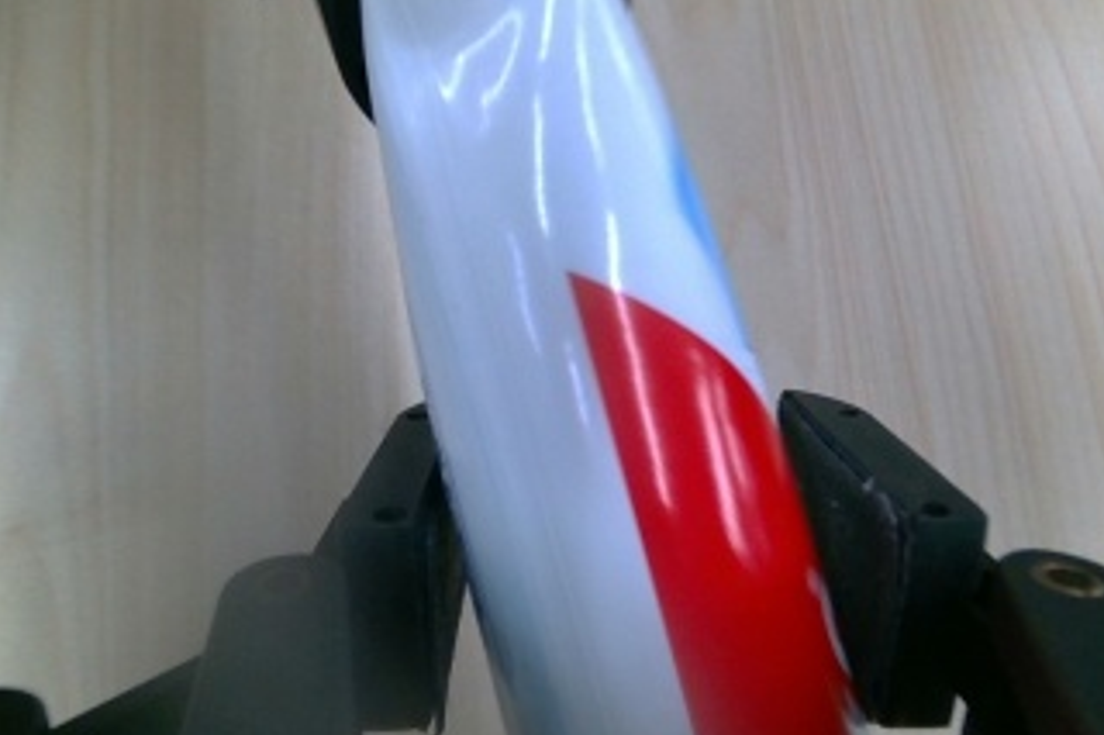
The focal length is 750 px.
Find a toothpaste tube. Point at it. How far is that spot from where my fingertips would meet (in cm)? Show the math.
Where the fingertips would meet: at (617, 450), depth ≈ 11.2 cm
Toothpaste tube: at (674, 678), depth ≈ 6.6 cm
Forward = object depth - fingertip depth = 6.6 - 11.2 = -4.6 cm
Right of the fingertips ≈ 0.1 cm
Down from the fingertips ≈ 1.7 cm
Distance = √(forward² + right² + down²) = √((-4.6)² + 0.1² + 1.7²) = 4.9 cm
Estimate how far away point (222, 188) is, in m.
0.186
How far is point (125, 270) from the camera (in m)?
0.177
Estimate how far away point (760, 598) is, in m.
0.067
